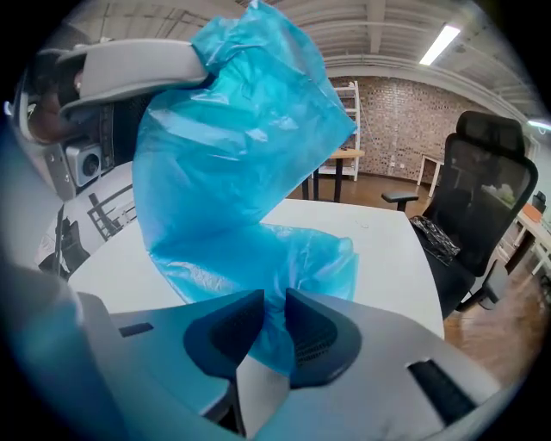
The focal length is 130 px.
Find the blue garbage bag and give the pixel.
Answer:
(242, 155)

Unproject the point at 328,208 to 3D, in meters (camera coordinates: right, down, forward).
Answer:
(0.092, -0.026, 0.224)

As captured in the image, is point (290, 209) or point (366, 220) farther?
point (290, 209)

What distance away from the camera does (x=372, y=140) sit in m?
2.292

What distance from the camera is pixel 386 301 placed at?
0.282ft

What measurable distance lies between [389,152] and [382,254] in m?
3.651

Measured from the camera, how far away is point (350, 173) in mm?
2548

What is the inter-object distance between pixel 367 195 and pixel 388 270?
236.2 cm

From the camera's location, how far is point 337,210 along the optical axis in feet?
0.705

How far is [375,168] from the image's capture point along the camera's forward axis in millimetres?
2578

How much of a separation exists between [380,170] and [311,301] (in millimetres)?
3753

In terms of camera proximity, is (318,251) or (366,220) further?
(366,220)

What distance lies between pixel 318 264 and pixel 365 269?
52 mm

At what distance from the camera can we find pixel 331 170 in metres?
2.804

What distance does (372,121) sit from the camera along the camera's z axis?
2050mm

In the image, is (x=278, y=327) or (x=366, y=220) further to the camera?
(x=366, y=220)

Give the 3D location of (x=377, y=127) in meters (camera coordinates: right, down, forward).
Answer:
(2.248, -2.152, 2.067)

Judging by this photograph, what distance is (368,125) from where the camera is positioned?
2.154m
